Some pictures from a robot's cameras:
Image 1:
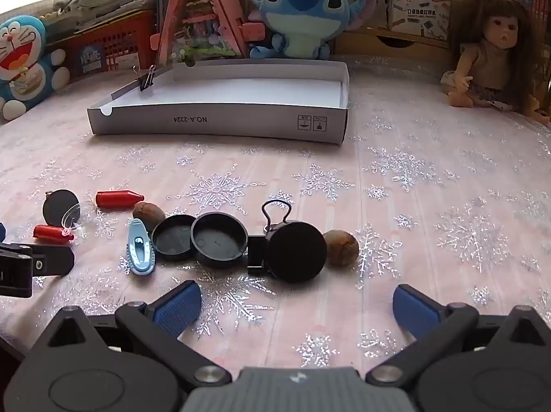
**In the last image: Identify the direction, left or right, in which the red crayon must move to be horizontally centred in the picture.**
right

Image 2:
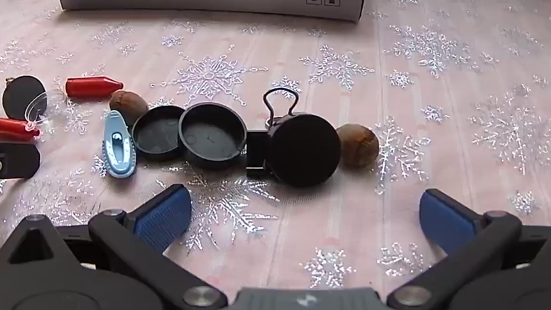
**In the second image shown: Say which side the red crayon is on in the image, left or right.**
left

